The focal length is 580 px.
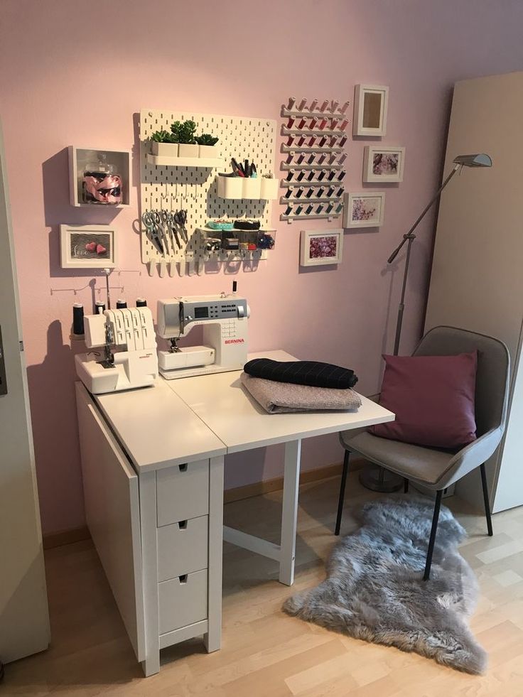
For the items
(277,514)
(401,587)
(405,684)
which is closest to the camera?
(405,684)

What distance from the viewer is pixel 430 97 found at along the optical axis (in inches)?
109

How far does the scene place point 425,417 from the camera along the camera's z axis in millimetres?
2447

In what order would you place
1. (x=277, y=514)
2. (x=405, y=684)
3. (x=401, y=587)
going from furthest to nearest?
(x=277, y=514) > (x=401, y=587) > (x=405, y=684)

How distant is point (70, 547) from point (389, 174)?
7.28ft

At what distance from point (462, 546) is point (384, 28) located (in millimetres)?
2316

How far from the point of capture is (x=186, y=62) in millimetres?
2182

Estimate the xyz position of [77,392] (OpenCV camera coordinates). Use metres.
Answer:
(-0.73, 0.17, 2.29)

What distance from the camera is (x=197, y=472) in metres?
1.73

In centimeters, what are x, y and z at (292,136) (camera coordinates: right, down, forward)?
(13, -91, 248)

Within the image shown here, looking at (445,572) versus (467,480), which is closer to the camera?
(445,572)

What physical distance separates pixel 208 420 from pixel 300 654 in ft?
2.83

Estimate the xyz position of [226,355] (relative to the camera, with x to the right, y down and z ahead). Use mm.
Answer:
(-142, 29, 2336)

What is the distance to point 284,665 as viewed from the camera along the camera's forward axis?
1.92 metres

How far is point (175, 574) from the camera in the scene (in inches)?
71.0

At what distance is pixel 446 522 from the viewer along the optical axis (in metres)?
2.64

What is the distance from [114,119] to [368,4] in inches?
49.5

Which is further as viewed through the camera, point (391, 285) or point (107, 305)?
point (391, 285)

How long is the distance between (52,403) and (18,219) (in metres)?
0.72

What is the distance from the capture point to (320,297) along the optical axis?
109 inches

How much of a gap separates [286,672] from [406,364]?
1.34m

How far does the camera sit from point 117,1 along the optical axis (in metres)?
2.02
